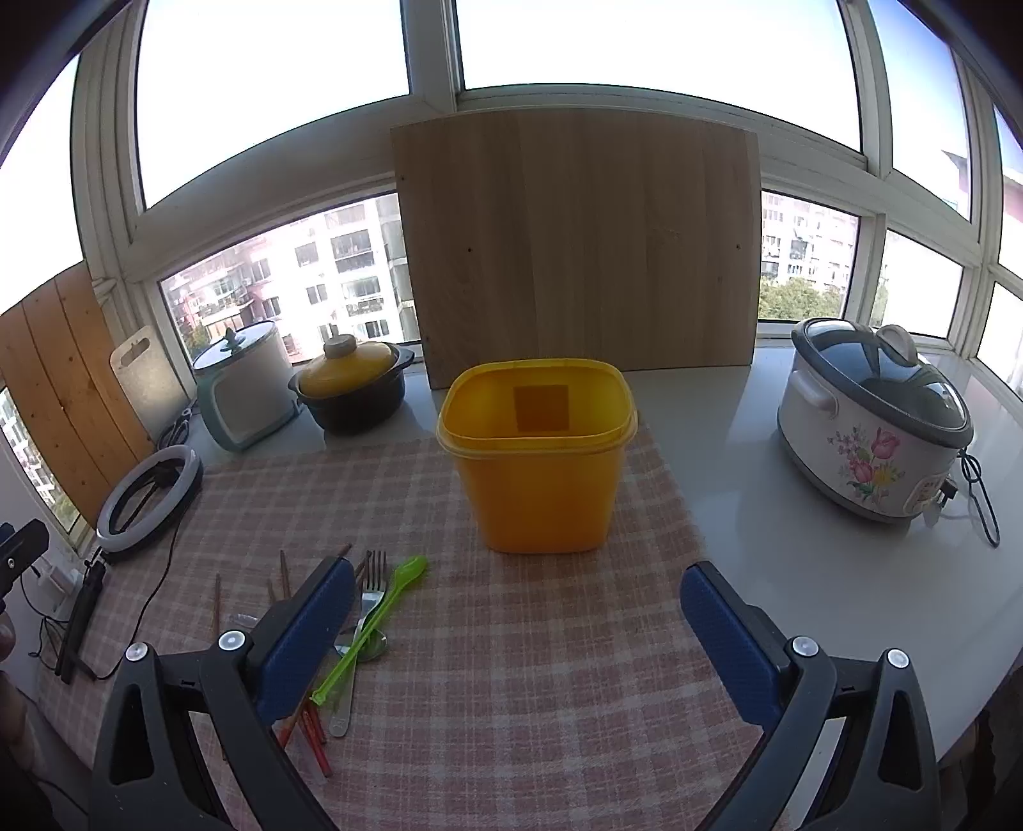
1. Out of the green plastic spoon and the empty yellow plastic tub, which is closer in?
empty yellow plastic tub
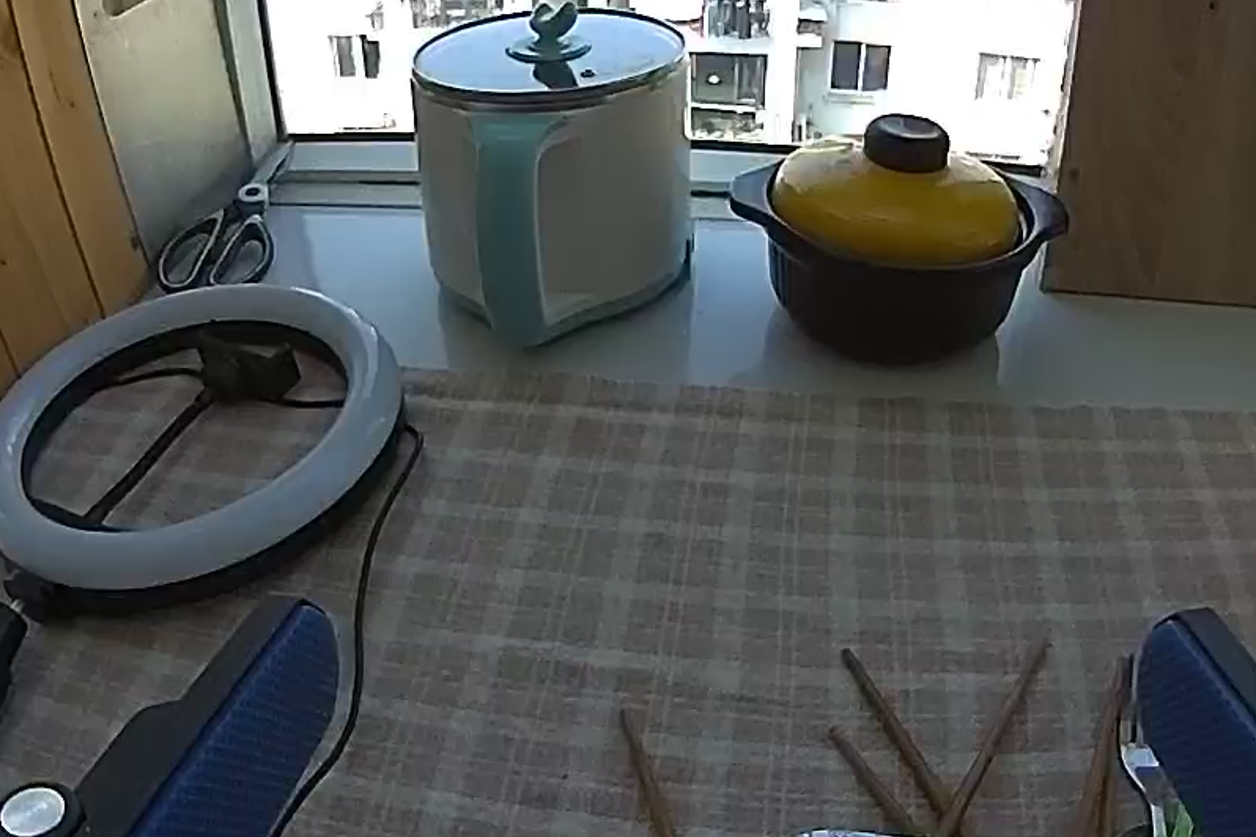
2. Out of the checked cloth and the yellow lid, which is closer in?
checked cloth
